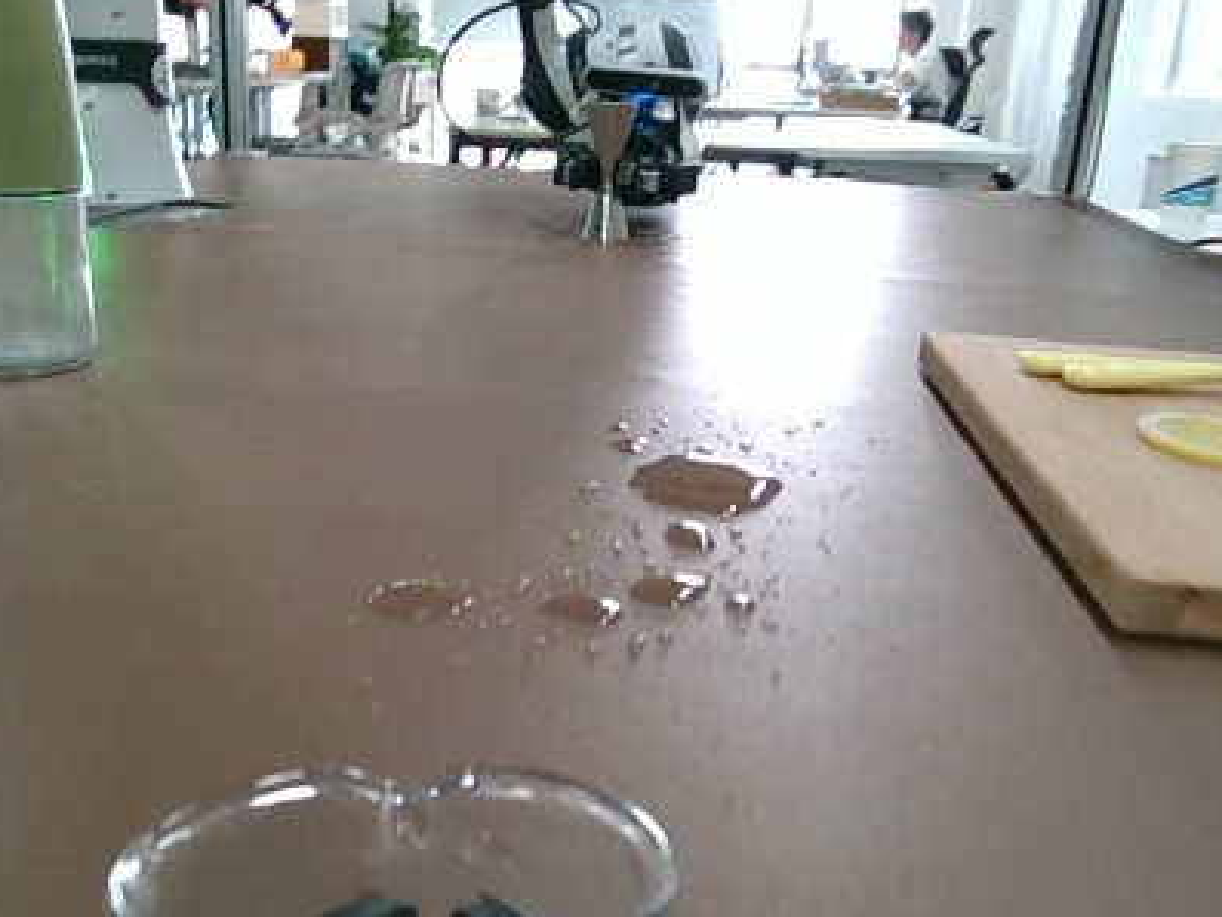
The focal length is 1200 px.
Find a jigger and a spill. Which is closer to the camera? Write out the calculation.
Jigger: pixel (614, 118), depth ~ 102.6 cm
Spill: pixel (694, 481), depth ~ 44.8 cm
Compare the depths: 44.8 < 102.6
Closer: spill
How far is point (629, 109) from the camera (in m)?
1.058
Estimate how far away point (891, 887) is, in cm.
22.7
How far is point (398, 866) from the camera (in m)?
0.151
